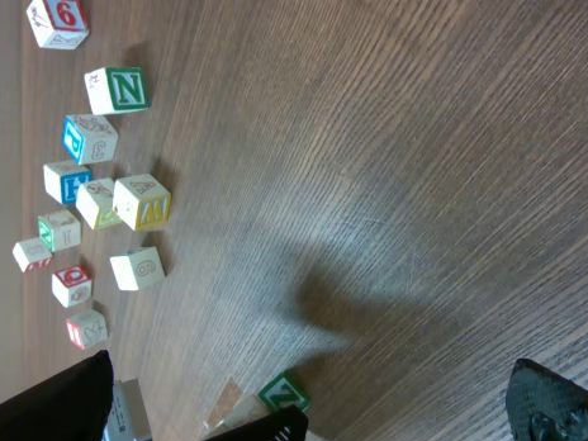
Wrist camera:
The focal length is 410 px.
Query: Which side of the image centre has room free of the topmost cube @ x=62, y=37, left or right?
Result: right
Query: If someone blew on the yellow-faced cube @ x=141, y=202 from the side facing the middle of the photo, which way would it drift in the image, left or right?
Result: left
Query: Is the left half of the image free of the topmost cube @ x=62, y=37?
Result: no
